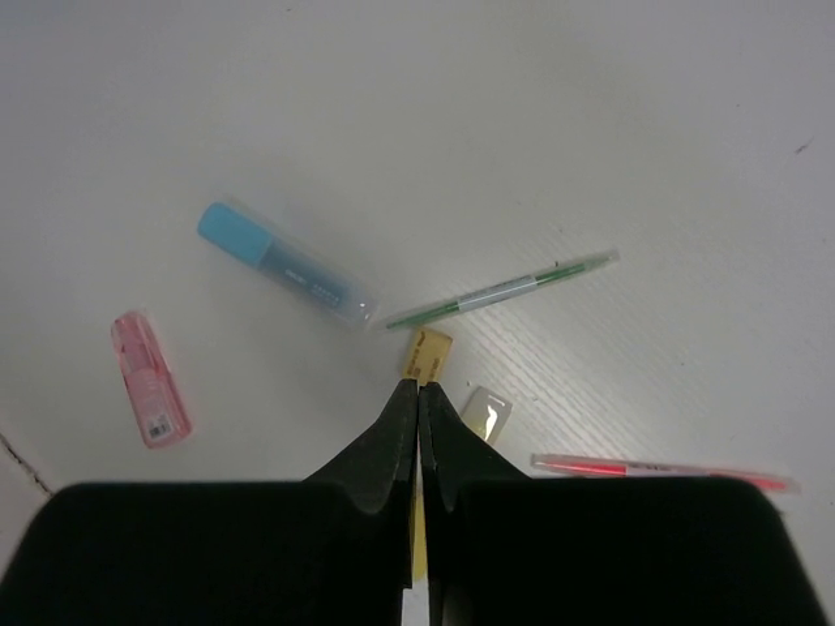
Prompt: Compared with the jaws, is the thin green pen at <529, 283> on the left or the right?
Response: right

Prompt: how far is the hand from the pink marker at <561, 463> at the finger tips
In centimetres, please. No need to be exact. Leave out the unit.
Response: 19

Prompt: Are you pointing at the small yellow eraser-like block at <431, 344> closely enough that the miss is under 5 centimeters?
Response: no

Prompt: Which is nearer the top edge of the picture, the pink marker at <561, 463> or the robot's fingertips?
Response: the robot's fingertips

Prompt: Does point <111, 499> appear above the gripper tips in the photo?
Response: no

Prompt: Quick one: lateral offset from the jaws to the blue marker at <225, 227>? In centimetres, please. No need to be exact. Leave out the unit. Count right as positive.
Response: -12

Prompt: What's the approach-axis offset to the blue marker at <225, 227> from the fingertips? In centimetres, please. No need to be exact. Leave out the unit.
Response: 16

